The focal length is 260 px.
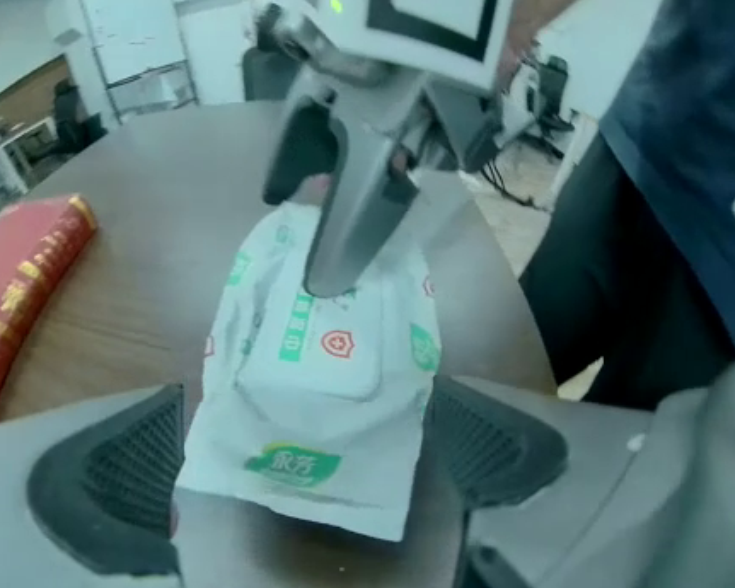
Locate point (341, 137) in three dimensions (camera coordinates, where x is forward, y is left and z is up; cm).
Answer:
(11.9, 1.1, 8.1)

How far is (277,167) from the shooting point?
0.18m

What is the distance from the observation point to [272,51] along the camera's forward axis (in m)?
0.72

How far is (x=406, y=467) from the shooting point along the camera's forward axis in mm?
111

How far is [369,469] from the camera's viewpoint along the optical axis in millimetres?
105

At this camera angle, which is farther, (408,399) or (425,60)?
(408,399)

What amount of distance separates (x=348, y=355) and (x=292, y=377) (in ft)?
0.10

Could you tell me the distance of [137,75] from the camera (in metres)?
1.15

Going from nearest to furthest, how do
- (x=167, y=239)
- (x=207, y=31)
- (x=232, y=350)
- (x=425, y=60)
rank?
1. (x=425, y=60)
2. (x=232, y=350)
3. (x=167, y=239)
4. (x=207, y=31)

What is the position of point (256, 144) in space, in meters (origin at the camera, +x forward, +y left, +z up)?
(0.355, 0.176, 0.250)

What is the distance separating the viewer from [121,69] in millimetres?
964

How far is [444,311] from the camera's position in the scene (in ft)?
0.67

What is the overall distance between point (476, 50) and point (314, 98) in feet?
0.32

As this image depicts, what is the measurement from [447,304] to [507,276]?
0.08 metres

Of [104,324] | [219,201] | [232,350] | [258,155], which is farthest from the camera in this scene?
[258,155]

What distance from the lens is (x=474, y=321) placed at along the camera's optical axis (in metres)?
0.20

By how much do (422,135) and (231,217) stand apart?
8.19 inches

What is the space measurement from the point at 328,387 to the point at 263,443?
0.04 m

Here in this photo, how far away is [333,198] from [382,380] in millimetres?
95

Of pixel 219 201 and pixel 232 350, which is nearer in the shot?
pixel 232 350

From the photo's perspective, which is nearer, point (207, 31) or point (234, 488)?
point (234, 488)

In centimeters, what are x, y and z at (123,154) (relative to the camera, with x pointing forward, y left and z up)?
(31.7, 47.2, 27.3)

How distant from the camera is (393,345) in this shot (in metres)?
0.14
